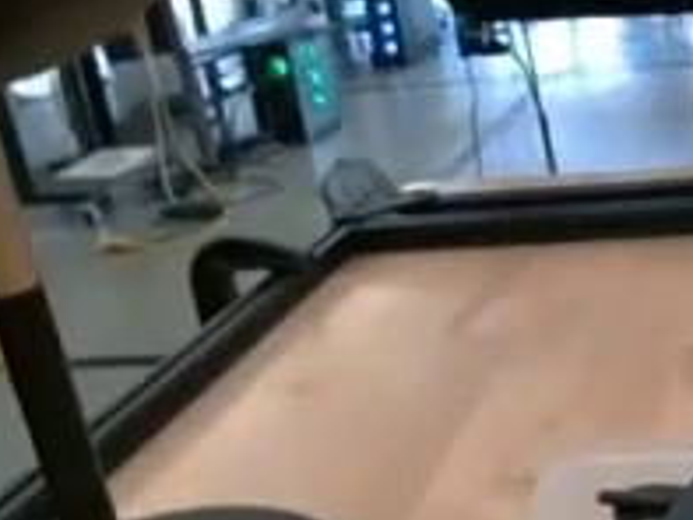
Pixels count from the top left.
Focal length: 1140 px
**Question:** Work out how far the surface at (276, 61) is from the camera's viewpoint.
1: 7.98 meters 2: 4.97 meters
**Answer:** 2: 4.97 meters

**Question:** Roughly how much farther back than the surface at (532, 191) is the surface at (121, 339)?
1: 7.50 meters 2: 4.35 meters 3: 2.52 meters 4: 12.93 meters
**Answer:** 3: 2.52 meters

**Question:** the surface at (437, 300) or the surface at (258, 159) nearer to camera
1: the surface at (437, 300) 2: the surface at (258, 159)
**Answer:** 1: the surface at (437, 300)

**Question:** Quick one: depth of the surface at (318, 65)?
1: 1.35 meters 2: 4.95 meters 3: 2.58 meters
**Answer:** 2: 4.95 meters

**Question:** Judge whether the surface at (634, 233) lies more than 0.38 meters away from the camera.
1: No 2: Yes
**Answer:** 2: Yes

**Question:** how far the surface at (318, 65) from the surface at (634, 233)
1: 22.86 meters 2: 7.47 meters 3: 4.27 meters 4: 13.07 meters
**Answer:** 3: 4.27 meters

